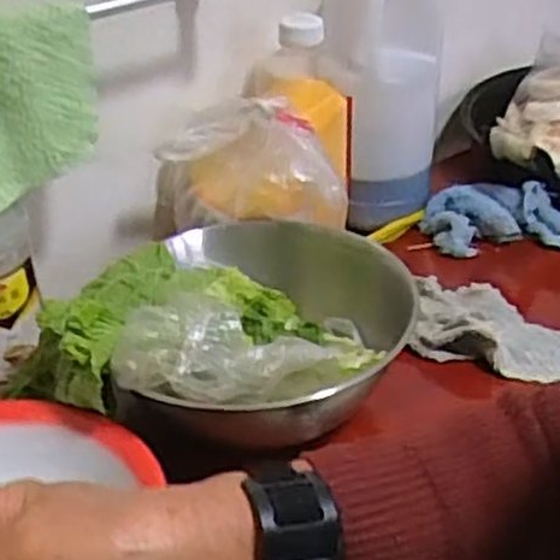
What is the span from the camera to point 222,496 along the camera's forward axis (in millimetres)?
358

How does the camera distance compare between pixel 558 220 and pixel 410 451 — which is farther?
pixel 558 220

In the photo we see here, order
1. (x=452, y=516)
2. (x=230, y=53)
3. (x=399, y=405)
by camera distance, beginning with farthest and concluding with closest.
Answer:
(x=230, y=53) → (x=399, y=405) → (x=452, y=516)

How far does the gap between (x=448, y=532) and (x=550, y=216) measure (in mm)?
541

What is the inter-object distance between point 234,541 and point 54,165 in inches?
15.35

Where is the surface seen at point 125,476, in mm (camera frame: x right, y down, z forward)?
(-105, 134, 585)

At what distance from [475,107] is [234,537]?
743 millimetres

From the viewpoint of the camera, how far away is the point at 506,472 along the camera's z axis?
37.8 cm

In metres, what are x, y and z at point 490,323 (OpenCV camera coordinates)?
(0.172, 0.036, 0.699)

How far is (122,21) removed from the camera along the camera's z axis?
67.0 centimetres

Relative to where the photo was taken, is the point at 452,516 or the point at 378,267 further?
the point at 378,267

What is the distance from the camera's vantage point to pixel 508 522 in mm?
372

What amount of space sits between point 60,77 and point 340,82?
274 mm

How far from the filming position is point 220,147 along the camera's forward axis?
0.740 metres

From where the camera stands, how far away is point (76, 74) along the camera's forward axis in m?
0.637

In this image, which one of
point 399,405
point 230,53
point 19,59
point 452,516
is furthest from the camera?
point 230,53

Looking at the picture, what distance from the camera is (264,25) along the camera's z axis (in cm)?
79.0

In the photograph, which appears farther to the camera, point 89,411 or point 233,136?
point 233,136

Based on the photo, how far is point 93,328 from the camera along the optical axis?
58.3 centimetres

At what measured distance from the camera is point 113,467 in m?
0.589

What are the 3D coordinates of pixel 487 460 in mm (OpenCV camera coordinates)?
(94, 82, 383)

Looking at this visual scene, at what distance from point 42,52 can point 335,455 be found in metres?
0.379

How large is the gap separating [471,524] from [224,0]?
521 mm
